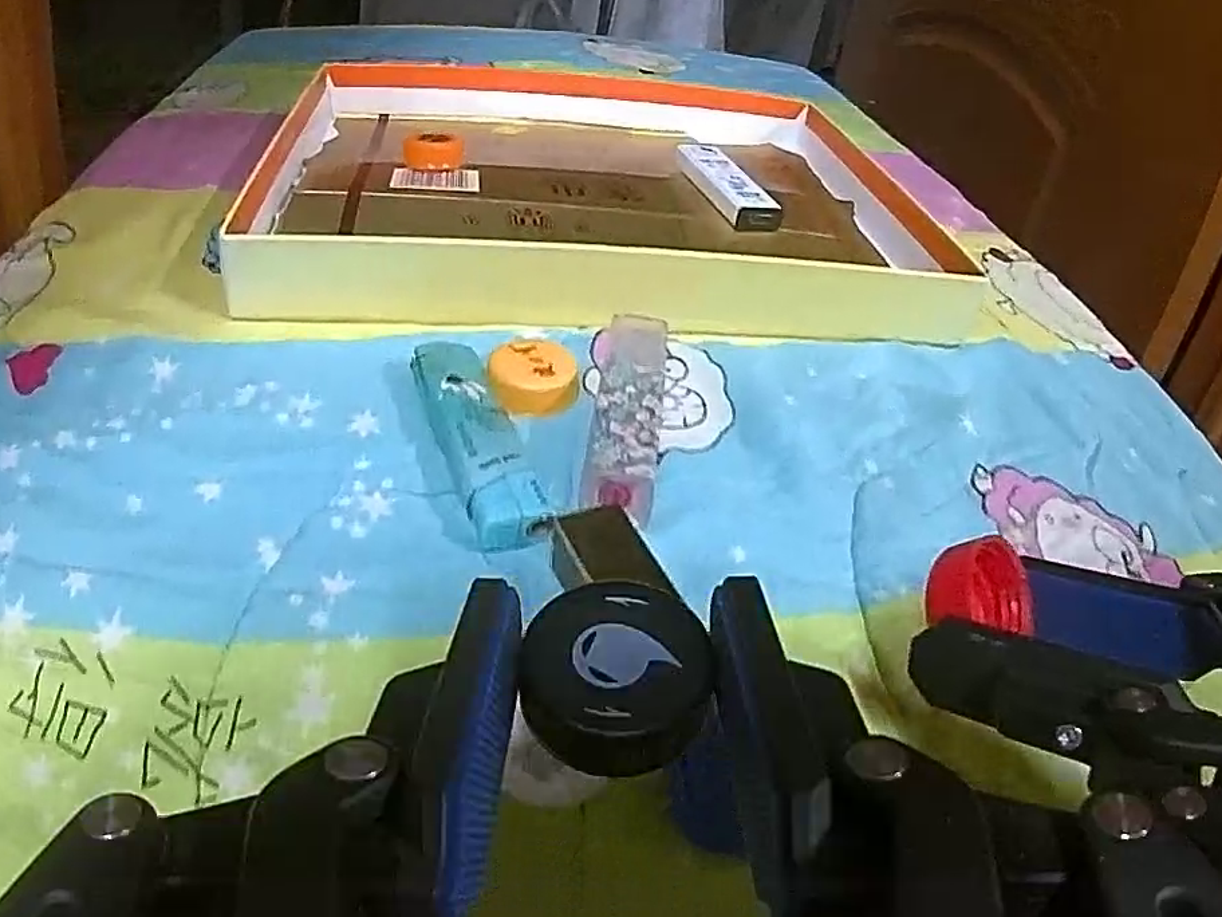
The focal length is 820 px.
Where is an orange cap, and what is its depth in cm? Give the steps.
Position in the image: (528, 374)
Endpoints: (488, 377), (576, 377)
Size in the image = 576 − 488 = 88 px
True size ≈ 2.8 cm
Depth = focal length × true size ÷ size in the image = 820 × 2.8 ÷ 88 = 26.1 cm
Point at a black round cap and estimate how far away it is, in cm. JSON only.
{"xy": [617, 670], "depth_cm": 11.3}
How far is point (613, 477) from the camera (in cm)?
21.6
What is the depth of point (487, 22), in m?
2.104
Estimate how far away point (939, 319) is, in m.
0.324
